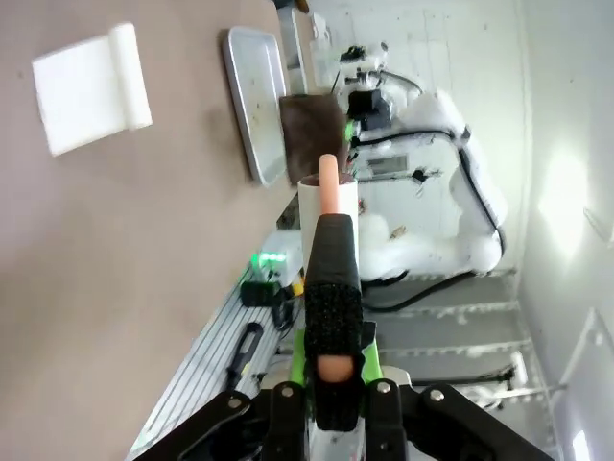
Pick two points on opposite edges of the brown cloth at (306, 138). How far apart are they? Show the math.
Real span ≈ 10.0 cm
Endpoints: (284, 141), (343, 133)
Span in pixels = √((343 - 284)² + (141 - 133)²) = 60 px
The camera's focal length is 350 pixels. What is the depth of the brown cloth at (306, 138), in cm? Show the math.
Distance = focal length × real span / span in pixels = 350 × 10.0 / 60 = 58.3 cm
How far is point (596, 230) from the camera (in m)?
1.88
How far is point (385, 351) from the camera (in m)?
3.36
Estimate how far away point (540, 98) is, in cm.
258.9
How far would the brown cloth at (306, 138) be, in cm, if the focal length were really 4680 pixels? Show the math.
Distance = focal length × real span / span in pixels = 4680 × 10.0 / 60 = 780.0 cm
